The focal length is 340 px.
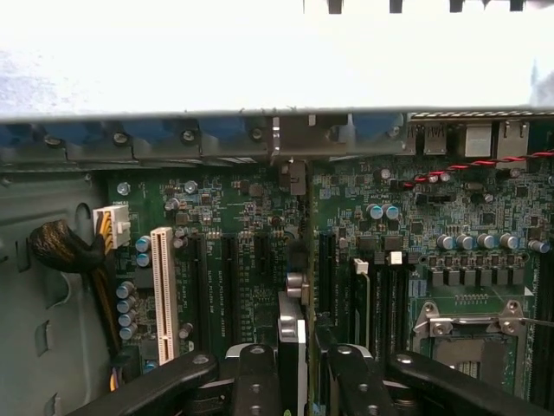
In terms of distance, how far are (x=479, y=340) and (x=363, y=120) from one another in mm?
205

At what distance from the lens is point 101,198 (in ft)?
0.708

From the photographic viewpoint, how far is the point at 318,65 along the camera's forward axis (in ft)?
0.198

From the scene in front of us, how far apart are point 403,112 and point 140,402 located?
0.288ft

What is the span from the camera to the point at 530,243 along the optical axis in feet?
0.712

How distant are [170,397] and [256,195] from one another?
137 mm

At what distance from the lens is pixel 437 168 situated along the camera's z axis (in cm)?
20.9

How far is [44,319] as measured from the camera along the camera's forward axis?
162 mm

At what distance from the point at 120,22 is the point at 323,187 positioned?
16.5 centimetres

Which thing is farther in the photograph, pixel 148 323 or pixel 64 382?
pixel 148 323

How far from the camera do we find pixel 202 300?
8.46 inches

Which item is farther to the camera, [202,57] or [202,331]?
[202,331]

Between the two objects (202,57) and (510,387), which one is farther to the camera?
(510,387)

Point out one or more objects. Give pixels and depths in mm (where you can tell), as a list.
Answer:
- motherboard [234,251]: 208 mm
- gpu [293,321]

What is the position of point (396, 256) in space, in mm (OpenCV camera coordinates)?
(70, 26, 199)

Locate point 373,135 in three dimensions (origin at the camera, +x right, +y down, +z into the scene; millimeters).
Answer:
(29, -23, 101)

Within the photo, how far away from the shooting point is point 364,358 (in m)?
0.105

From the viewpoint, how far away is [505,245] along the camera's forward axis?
21.2 cm
